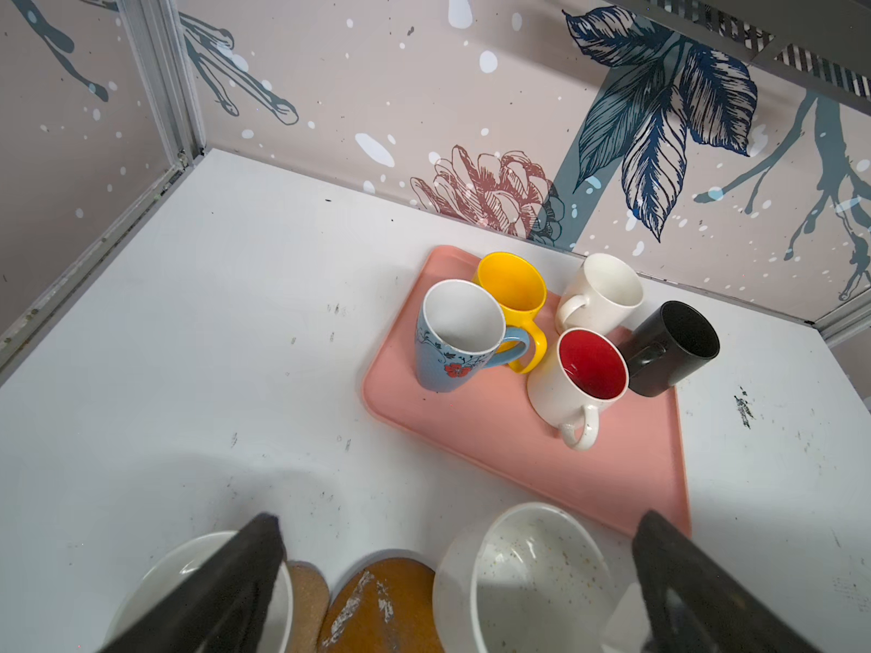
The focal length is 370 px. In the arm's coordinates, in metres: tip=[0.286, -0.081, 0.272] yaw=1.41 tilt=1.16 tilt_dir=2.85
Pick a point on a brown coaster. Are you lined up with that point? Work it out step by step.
Brown coaster: pixel (379, 615)
Where the gripper would land, going straight down: (358, 602)
Error right in the picture ≈ 0.016 m
Error up in the picture ≈ -0.007 m
Picture right, in the arm's axes = (cos(yaw), sin(yaw)) = (cos(1.41), sin(1.41)) = (0.160, 0.987)
Picture up, in the arm's axes = (-sin(yaw), cos(yaw)) = (-0.987, 0.160)
Move = error right × picture right + error up × picture up = 0.016 × (0.160, 0.987) + (-0.007) × (-0.987, 0.160) = (0.009, 0.015) m
New position = tip + move = (0.286, -0.081) + (0.009, 0.015) = (0.295, -0.066) m
Distance to move = √(0.009² + 0.015²) = 0.017 m
Lined up (within 0.02 m)? 0.017 < 0.02, so yes
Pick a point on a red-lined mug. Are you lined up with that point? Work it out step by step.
Red-lined mug: pixel (586, 363)
Where the gripper would land, going straight down: (358, 602)
Error right in the picture ≈ 0.228 m
Error up in the picture ≈ 0.214 m
Picture right, in the arm's axes = (cos(yaw), sin(yaw)) = (cos(1.41), sin(1.41)) = (0.160, 0.987)
Picture up, in the arm's axes = (-sin(yaw), cos(yaw)) = (-0.987, 0.160)
Move = error right × picture right + error up × picture up = 0.228 × (0.160, 0.987) + 0.214 × (-0.987, 0.160) = (-0.175, 0.259) m
New position = tip + move = (0.286, -0.081) + (-0.175, 0.259) = (0.111, 0.178) m
Distance to move = √((-0.175)² + 0.259²) = 0.313 m
Lined up (within 0.02 m)? 0.313 ≥ 0.02, so no
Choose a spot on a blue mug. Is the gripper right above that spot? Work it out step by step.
Blue mug: pixel (462, 332)
Where the gripper would land, going straight down: (358, 602)
Error right in the picture ≈ 0.073 m
Error up in the picture ≈ 0.223 m
Picture right, in the arm's axes = (cos(yaw), sin(yaw)) = (cos(1.41), sin(1.41)) = (0.160, 0.987)
Picture up, in the arm's axes = (-sin(yaw), cos(yaw)) = (-0.987, 0.160)
Move = error right × picture right + error up × picture up = 0.073 × (0.160, 0.987) + 0.223 × (-0.987, 0.160) = (-0.208, 0.108) m
New position = tip + move = (0.286, -0.081) + (-0.208, 0.108) = (0.078, 0.027) m
Distance to move = √((-0.208)² + 0.108²) = 0.234 m
Lined up (within 0.02 m)? 0.234 ≥ 0.02, so no
